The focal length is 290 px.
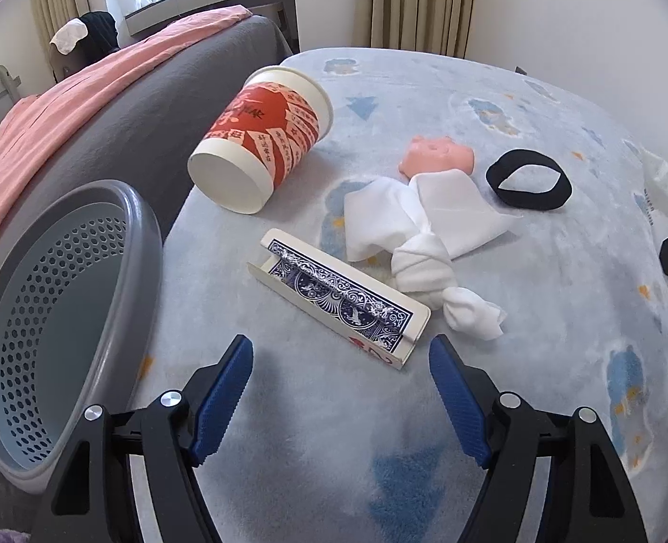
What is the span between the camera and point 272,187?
0.156 metres

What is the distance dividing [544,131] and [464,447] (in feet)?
1.123

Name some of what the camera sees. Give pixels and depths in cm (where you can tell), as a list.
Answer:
- black band (529,179)
- grey perforated bin (55,319)
- knotted white tissue (415,234): 12.3 cm
- playing-card box (339,298): 12.5 cm
- tipped red-and-white paper cup (259,139): 13.9 cm
- pink toy (437,155): 16.3 cm

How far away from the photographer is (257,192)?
149 mm

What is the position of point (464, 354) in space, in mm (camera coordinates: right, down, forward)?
(60, 38, 122)

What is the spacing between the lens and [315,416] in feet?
0.364

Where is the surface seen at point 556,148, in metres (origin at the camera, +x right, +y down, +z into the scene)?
(0.238, -0.133, 0.224)

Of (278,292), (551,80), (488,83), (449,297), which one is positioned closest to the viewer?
(449,297)

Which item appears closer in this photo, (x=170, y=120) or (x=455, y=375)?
(x=455, y=375)

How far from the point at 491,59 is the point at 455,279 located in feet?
5.268

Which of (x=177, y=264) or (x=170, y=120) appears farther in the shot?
(x=170, y=120)

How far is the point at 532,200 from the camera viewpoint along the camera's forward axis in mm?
170

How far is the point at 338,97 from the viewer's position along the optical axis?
26.6 centimetres

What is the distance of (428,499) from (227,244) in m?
0.165

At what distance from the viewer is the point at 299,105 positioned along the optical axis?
15.3 centimetres

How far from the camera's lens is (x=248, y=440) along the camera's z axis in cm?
10.5

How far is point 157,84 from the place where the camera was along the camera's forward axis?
37.5cm

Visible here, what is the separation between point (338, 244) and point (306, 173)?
0.220 ft
